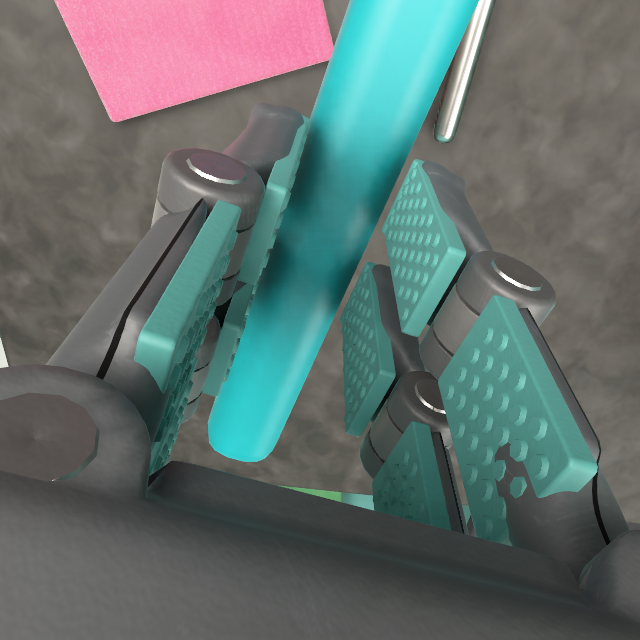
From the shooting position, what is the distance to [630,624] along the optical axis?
0.140 ft

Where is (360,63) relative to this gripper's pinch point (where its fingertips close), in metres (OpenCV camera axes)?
(0.008, -0.042, -0.011)

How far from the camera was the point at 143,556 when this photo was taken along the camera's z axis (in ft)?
0.11

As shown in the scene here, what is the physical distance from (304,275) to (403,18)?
0.212 feet

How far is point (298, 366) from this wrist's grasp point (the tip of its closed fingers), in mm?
48

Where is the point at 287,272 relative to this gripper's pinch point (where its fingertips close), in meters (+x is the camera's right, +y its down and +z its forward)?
(-0.010, 0.001, 0.020)

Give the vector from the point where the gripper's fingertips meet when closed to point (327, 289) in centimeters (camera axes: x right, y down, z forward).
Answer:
(0.1, 0.5, 2.2)

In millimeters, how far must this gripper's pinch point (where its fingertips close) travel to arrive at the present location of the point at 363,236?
20

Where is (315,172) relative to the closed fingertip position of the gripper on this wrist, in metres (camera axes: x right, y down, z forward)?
(-0.002, -0.022, 0.004)

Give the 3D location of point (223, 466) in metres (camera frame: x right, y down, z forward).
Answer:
(-0.142, 0.215, 0.803)

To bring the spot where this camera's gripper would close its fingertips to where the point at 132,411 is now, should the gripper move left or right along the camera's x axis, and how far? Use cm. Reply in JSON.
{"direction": "left", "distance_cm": 1.6}

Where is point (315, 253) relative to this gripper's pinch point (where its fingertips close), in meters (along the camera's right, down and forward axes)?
(-0.002, -0.004, 0.015)

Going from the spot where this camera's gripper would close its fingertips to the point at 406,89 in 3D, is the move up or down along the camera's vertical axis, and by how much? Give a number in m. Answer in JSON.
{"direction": "up", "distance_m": 0.037}

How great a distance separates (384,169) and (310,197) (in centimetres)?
1.9

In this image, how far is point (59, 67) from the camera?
1.640 ft

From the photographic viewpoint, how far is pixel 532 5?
457 mm

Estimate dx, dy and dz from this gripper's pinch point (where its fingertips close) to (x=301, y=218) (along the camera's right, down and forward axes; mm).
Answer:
(-6, -12, 11)

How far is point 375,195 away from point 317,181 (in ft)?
0.05

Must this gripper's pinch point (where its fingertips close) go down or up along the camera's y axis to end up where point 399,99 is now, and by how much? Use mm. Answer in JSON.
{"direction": "up", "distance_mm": 35}

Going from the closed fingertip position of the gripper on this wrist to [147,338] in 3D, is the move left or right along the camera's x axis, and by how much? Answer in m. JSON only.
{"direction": "left", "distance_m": 0.018}
